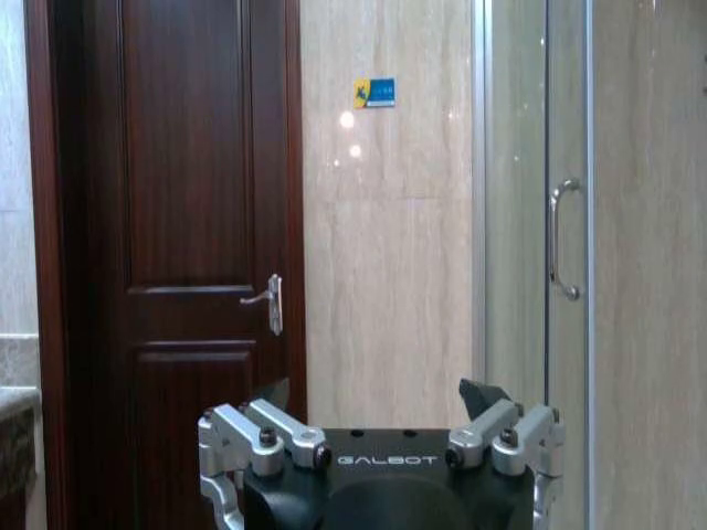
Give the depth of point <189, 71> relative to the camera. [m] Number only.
1.171
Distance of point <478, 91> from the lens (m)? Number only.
1.024
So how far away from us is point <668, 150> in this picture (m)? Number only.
1.030
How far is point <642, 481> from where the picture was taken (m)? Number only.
1.025
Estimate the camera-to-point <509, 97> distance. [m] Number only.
1.034
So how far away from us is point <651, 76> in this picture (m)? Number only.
1.033
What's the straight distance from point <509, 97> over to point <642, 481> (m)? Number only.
0.916
